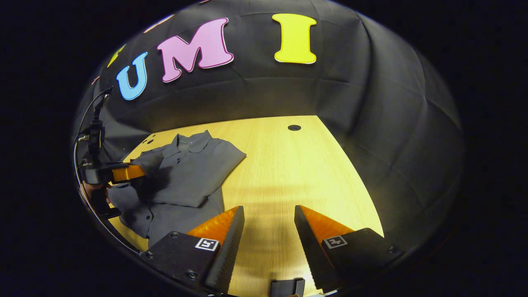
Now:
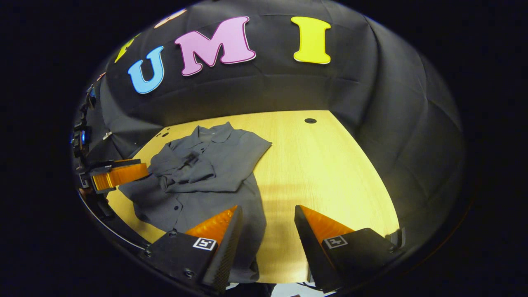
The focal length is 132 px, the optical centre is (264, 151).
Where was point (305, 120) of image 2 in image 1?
[288, 127]
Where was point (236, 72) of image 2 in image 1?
[216, 77]
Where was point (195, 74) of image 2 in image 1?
[175, 80]
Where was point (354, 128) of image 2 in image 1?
[343, 134]
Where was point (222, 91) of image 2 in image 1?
[202, 97]
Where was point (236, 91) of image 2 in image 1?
[216, 97]
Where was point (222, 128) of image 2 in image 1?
[200, 137]
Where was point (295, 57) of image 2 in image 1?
[276, 58]
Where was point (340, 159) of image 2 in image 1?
[323, 172]
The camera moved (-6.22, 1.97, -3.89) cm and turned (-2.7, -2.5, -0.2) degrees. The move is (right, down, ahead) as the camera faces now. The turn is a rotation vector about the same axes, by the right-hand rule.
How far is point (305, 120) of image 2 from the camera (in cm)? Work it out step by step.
Same point in image 1: (288, 127)
Lens distortion: too large to triangulate
Estimated depth ≈ 55.3 cm
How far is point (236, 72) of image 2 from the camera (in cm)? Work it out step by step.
Same point in image 1: (216, 77)
Lens distortion: too large to triangulate
Estimated depth ≈ 46.7 cm
